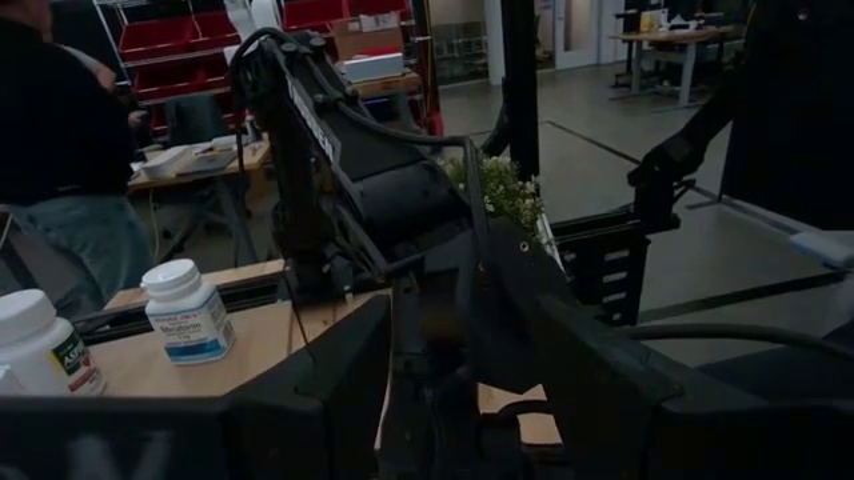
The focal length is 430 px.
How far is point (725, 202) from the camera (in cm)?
272.2
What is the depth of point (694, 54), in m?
4.374
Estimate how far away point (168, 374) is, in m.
0.360
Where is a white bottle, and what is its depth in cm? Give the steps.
Pixel: (187, 310)
Opposite edges: (167, 263), (205, 361)
Apparent size = sqrt((205 - 167)^2 + (361 - 263)^2) = 105 px
Actual size ≈ 9.0 cm
Distance from the camera = focal length * actual size / apparent size = 430 * 9.0 / 105 = 36.9 cm
